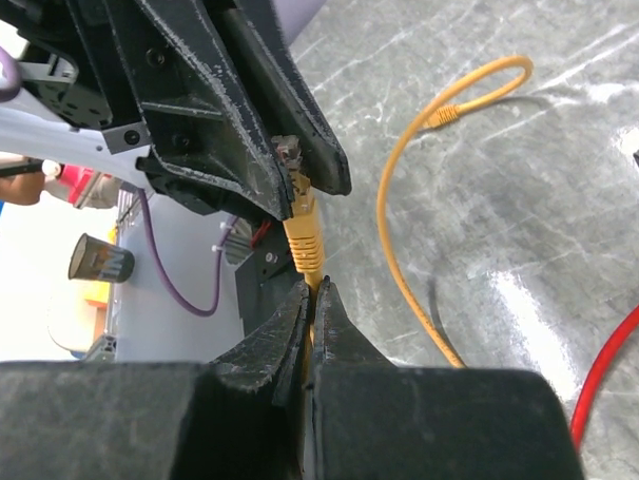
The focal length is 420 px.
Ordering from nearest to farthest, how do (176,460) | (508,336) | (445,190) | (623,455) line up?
(176,460), (623,455), (508,336), (445,190)

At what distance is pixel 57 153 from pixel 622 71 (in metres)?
0.45

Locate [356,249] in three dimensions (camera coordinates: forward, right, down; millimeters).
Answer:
(372, 34, 9)

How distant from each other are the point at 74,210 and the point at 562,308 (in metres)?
1.59

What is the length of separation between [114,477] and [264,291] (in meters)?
0.42

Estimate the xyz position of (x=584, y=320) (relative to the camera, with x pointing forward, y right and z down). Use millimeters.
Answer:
(224, 147, 44)

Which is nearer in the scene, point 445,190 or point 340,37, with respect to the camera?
point 445,190

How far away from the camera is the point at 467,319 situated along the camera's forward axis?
0.28m

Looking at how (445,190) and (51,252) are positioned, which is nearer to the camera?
(445,190)

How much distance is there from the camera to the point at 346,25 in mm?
500

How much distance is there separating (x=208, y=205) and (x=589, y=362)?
0.34m

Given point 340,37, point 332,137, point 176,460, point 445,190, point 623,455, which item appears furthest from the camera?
point 340,37

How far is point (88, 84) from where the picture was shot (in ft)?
0.81

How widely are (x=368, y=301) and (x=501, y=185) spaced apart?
0.14m

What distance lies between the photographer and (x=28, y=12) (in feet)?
0.65

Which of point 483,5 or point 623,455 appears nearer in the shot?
point 623,455

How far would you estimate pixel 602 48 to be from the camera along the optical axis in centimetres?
26.0

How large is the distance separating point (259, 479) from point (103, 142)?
0.38m

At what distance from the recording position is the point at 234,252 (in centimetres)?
51.9

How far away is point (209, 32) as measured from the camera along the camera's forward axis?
0.12 m

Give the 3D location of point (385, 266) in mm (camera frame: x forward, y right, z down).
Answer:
(343, 55, 22)

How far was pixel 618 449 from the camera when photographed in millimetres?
197

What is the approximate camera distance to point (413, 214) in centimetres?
33.6
